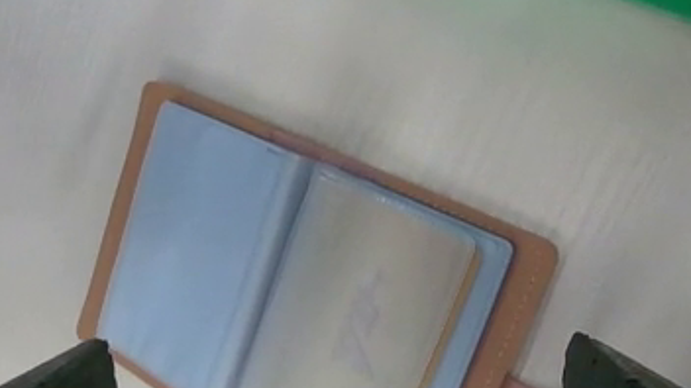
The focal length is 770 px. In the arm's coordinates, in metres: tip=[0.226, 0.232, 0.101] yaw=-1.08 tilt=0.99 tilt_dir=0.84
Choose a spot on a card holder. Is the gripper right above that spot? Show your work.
Card holder: pixel (250, 245)
Where the gripper would land: (480, 329)
Gap right in the image ≈ -0.079 m
Gap up in the image ≈ 0.025 m
Image right, in the arm's axes = (cos(yaw), sin(yaw)) = (cos(-1.08), sin(-1.08)) = (0.471, -0.882)
Image up, in the arm's axes = (-sin(yaw), cos(yaw)) = (0.882, 0.471)
Move = gap right * image right + gap up * image up = -0.079 * (0.471, -0.882) + 0.025 * (0.882, 0.471) = (-0.015, 0.081) m
Goal = tip + move = (0.226, 0.232) + (-0.015, 0.081) = (0.211, 0.313) m
Distance to move = sqrt((-0.015)^2 + 0.081^2) = 0.082 m
Lined up (within 0.02 m)? 0.082 >= 0.02, so no
